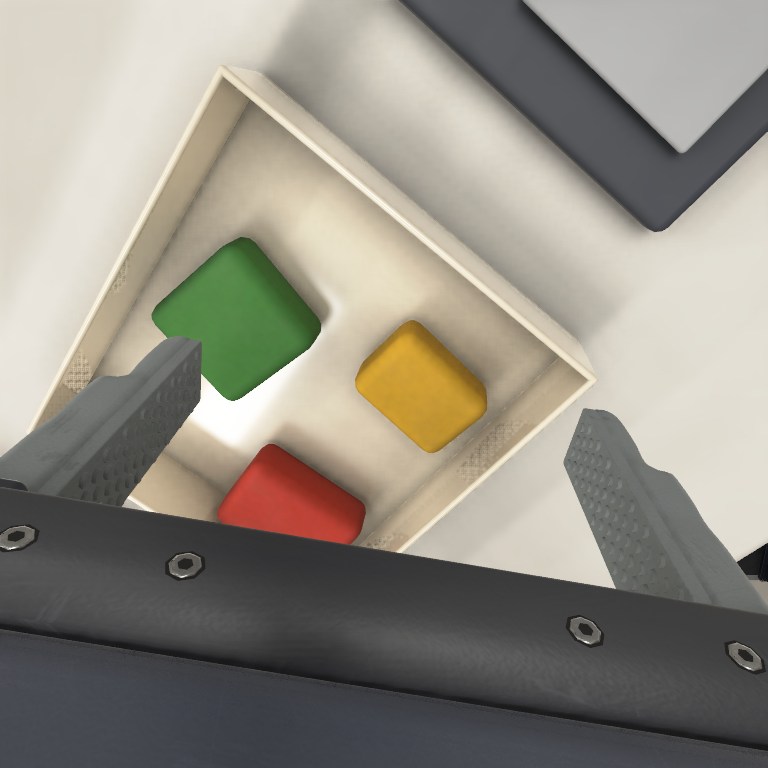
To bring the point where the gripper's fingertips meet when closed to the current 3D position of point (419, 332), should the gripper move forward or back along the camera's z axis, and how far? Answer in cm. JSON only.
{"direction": "forward", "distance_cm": 14.4}

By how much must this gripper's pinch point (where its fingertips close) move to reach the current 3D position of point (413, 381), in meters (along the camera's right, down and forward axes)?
(0.015, -0.007, 0.144)

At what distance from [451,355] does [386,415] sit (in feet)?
0.169

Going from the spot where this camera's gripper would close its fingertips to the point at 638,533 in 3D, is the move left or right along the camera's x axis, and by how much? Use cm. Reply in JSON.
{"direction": "right", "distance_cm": 5.3}

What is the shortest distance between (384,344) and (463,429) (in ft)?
0.220

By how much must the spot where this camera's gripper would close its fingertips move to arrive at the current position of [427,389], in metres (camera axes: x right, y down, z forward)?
(0.023, -0.003, 0.145)

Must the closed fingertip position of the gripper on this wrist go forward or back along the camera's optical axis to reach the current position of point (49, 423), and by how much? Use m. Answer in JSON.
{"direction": "back", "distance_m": 0.053}

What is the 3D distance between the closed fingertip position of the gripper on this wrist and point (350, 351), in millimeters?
182

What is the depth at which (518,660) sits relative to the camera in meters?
0.064

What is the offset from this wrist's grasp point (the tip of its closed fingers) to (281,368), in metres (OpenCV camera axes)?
(-0.061, -0.015, 0.158)

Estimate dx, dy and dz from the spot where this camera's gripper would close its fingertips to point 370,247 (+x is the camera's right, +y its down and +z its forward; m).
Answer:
(-0.009, -0.083, 0.149)

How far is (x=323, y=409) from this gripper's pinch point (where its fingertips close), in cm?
20.4

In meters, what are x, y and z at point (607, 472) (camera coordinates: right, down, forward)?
(0.056, 0.022, 0.138)

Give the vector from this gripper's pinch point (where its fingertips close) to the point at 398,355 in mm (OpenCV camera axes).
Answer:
(6, -21, 139)

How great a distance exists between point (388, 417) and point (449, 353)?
5.2 centimetres

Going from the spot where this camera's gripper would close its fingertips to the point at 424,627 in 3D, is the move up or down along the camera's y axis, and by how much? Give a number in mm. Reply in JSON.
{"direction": "down", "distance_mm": 23}

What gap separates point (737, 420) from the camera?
33.5cm

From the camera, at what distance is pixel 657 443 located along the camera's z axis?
0.348 meters

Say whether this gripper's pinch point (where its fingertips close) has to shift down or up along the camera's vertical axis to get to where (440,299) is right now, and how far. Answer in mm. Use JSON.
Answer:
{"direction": "up", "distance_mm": 55}

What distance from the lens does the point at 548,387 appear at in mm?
311
